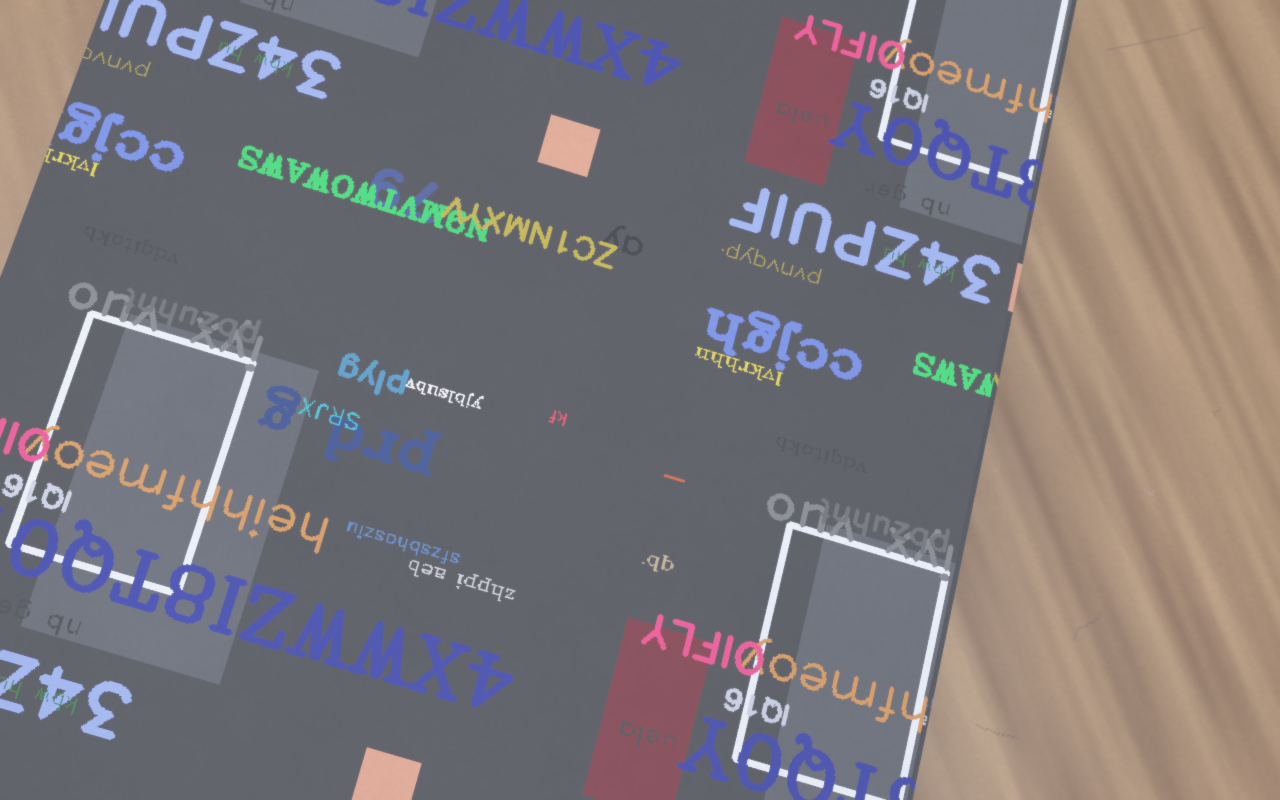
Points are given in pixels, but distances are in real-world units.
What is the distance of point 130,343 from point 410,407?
4.1 centimetres

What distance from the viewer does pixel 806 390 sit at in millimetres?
474

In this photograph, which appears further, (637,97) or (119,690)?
(637,97)

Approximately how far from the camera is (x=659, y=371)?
0.470m

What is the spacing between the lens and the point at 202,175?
469 mm

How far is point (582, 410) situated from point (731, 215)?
4.2 centimetres

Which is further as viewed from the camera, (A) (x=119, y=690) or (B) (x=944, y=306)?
(B) (x=944, y=306)

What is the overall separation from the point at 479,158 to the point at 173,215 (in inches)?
1.87

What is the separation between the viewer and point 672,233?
48.0 cm

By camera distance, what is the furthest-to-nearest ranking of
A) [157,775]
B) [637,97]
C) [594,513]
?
[637,97], [594,513], [157,775]

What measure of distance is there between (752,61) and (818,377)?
0.179ft

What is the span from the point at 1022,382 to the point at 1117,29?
2.82 inches

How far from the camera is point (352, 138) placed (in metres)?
0.476

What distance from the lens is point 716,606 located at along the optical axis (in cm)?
45.7

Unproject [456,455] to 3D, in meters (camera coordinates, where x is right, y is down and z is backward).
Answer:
(-0.027, 0.008, -0.458)

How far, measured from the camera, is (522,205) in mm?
477

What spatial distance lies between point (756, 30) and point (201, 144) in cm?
9.0

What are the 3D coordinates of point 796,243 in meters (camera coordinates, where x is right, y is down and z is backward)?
(0.024, -0.024, -0.484)

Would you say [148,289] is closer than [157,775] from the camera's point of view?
No

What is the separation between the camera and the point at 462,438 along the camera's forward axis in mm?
460

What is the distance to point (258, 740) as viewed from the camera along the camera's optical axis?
0.435 metres

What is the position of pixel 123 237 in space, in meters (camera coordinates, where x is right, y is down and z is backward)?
(-0.075, -0.024, -0.462)

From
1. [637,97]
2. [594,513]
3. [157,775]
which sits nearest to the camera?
[157,775]
